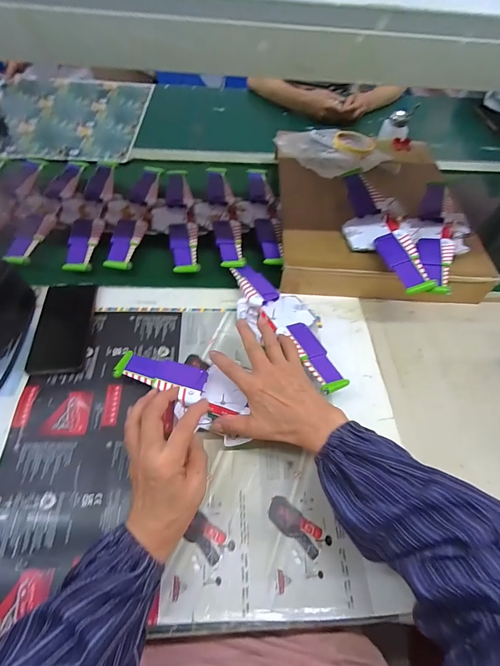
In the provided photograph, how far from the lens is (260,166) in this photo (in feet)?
2.520

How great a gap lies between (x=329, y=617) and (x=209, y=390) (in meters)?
0.271

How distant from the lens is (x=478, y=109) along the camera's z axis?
1.004m

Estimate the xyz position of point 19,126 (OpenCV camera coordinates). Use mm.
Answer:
(-557, -499, 812)

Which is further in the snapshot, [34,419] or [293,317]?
[293,317]

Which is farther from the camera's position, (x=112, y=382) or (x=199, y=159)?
(x=199, y=159)

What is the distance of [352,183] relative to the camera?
63.1cm

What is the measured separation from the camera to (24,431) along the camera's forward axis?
414mm

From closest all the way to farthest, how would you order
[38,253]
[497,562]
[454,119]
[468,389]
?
1. [497,562]
2. [468,389]
3. [38,253]
4. [454,119]

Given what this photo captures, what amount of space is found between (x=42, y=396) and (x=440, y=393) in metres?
0.542

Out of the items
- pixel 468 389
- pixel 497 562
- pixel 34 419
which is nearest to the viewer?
pixel 497 562

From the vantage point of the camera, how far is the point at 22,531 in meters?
0.356

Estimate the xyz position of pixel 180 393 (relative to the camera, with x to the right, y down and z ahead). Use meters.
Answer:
(-0.088, 0.077, 0.426)

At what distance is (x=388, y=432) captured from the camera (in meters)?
0.449

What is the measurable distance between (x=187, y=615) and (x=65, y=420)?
0.256 m

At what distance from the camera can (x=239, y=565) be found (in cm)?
35.5

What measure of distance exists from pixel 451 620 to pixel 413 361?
1.070 ft

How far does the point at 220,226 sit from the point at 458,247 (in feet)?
1.311

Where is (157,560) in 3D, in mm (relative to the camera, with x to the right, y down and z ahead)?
(-87, 214, 316)

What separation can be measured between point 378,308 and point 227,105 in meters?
0.768

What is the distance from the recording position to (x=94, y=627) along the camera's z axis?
268 millimetres

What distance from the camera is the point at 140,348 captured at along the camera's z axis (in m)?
0.491

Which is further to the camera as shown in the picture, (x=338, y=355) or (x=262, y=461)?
(x=338, y=355)
